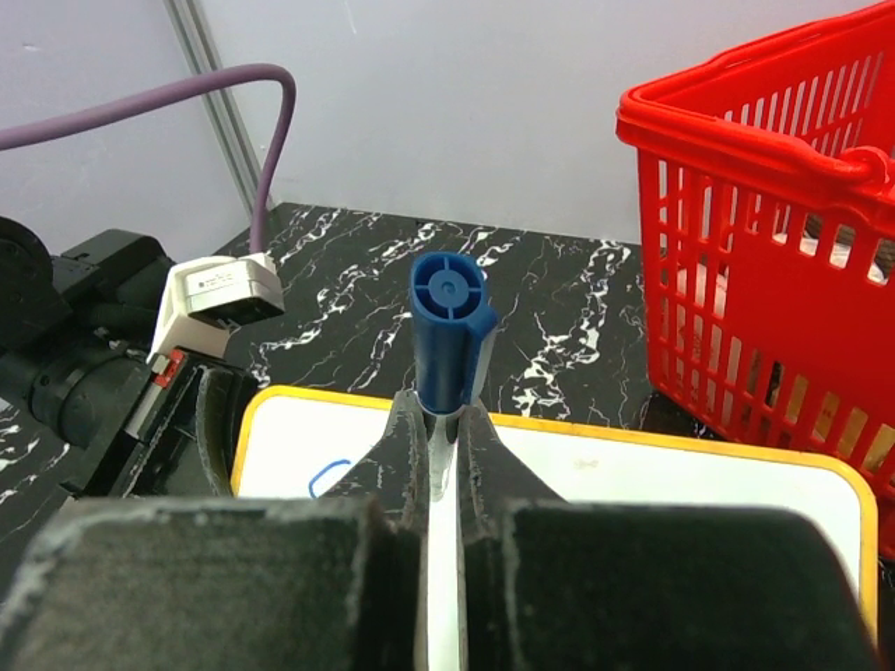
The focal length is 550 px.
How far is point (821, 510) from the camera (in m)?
0.224
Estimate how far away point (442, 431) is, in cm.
12.2
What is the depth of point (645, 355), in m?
0.501
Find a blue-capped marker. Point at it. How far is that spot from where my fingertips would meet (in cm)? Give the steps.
Where the fingertips would meet: pixel (446, 412), depth ≈ 14.9 cm
Blue-capped marker: pixel (455, 320), depth ≈ 7.8 cm
Ahead = object depth - fingertip depth = 7.8 - 14.9 = -7.1 cm
Right of the fingertips ≈ 0.2 cm
Down from the fingertips ≈ -2.2 cm
Total distance = √(ahead² + right² + down²) = √((-7.1)² + 0.2² + (-2.2)²) = 7.4 cm
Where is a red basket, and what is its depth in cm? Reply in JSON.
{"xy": [765, 143], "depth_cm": 25.4}
